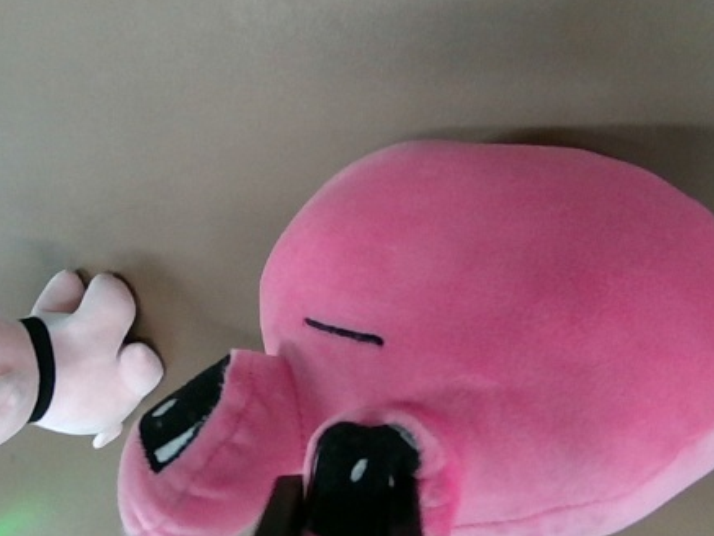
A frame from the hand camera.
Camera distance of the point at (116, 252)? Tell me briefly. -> Roughly 0.467m.
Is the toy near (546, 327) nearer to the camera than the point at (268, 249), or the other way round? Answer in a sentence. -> I'd say the toy near (546, 327).
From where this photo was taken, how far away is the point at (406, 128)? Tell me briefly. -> Looks like 0.309m.
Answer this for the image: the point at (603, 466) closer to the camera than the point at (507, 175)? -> Yep.
